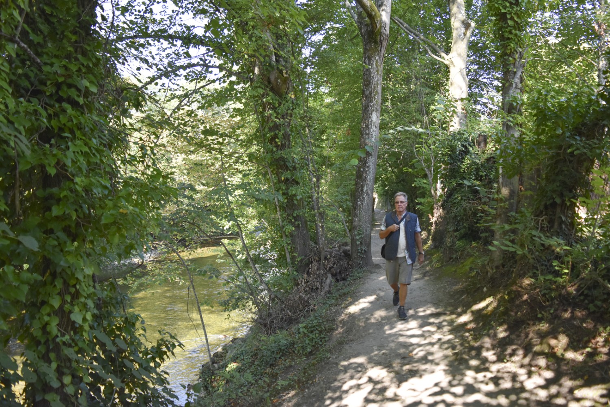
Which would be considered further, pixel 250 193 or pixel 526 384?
pixel 250 193

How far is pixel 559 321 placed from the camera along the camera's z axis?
4.52 meters

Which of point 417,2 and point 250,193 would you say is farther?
point 417,2

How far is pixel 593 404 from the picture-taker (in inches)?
139

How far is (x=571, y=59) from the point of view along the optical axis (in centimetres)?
1731

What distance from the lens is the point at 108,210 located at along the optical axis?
11.6 feet

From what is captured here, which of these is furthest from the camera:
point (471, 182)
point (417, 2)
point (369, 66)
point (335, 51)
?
point (417, 2)

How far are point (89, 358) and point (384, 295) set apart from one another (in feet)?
18.7

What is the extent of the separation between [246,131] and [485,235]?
930 centimetres

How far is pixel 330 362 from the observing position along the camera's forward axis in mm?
6137

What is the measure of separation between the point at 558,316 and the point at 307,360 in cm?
370

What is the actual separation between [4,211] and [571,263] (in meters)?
5.59

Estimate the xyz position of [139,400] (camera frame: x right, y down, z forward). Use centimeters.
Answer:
(-170, 202, 432)

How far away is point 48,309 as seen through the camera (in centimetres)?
356

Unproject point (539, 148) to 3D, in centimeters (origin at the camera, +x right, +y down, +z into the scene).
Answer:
(284, -66, 510)

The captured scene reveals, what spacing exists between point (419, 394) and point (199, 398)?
12.0 feet

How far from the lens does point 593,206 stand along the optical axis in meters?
4.25

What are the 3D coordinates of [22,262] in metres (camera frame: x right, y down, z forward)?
(-1.96, 0.41, 2.90)

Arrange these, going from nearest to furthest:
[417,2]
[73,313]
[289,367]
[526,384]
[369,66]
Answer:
[73,313], [526,384], [289,367], [369,66], [417,2]

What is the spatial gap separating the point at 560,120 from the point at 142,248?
15.6ft

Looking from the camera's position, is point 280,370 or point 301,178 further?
point 301,178

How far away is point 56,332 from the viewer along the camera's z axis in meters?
3.48

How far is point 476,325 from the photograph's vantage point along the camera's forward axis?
5738 millimetres
